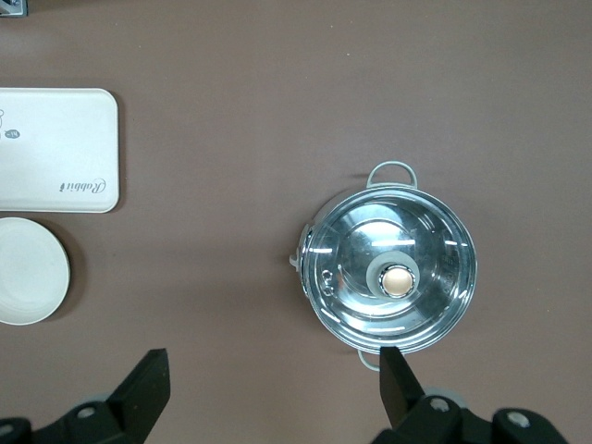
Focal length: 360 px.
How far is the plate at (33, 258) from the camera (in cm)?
66.2
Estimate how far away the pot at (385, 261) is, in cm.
50.0
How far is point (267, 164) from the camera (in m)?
0.632
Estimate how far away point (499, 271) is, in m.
0.626
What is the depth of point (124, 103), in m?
0.636
